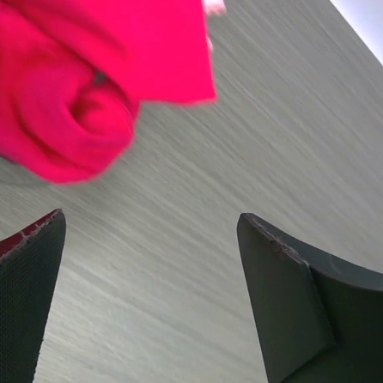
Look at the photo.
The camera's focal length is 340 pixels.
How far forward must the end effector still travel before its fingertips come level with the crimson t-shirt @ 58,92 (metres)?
Approx. 0.090 m
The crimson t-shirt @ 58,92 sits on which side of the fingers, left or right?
Left
